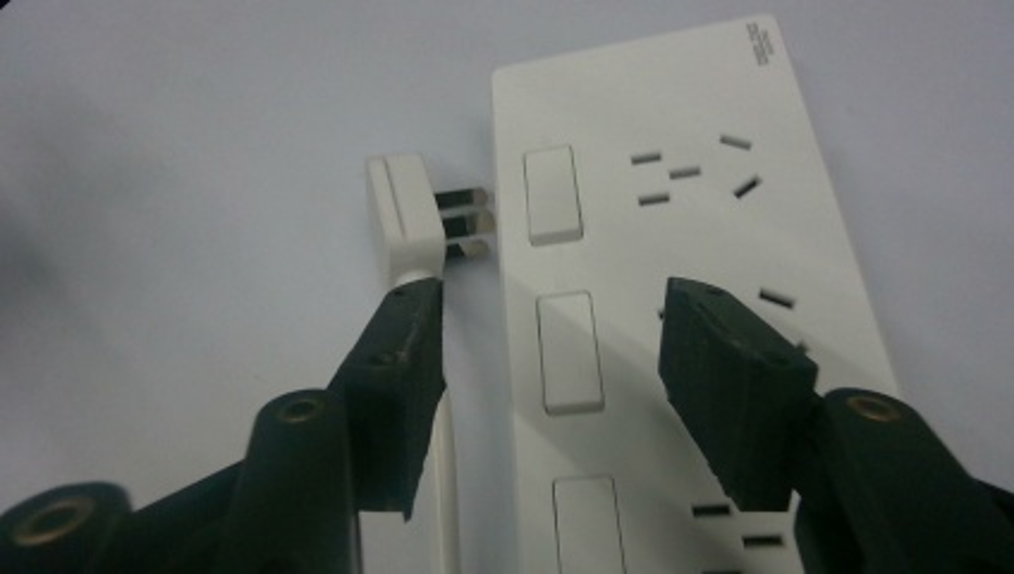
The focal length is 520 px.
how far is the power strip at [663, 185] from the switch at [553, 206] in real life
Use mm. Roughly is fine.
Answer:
30 millimeters
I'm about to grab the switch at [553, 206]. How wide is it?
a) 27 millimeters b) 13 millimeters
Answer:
b
